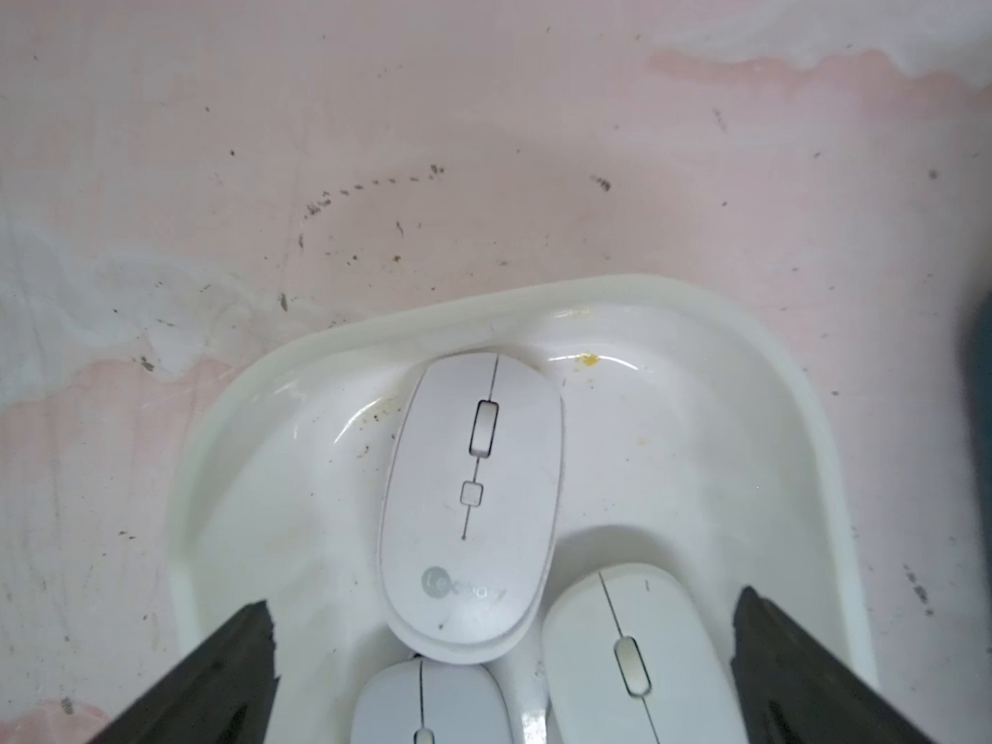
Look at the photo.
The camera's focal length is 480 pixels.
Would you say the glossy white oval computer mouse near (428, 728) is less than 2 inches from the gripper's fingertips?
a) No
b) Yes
a
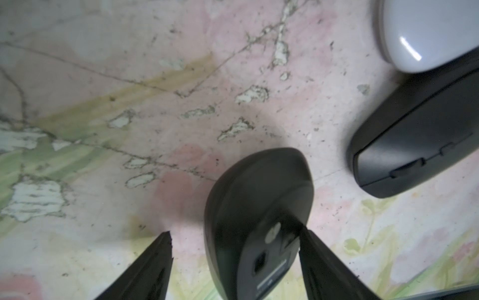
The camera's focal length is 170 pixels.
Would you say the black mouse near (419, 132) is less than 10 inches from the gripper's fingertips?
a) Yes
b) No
a
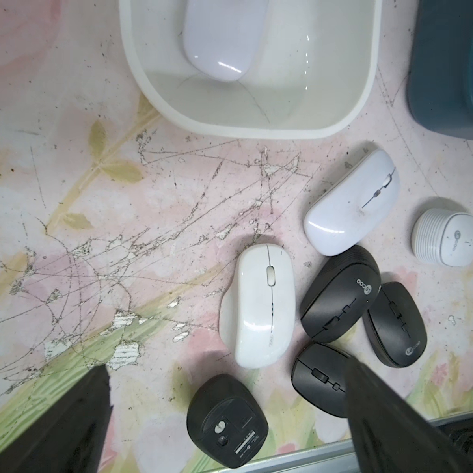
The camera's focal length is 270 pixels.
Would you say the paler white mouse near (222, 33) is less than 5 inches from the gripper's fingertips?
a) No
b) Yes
a
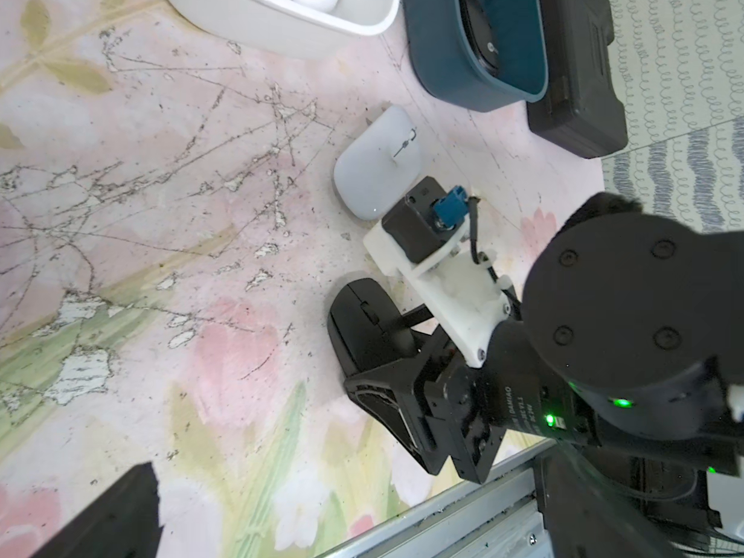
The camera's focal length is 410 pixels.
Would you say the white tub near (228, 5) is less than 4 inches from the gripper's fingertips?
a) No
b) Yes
a
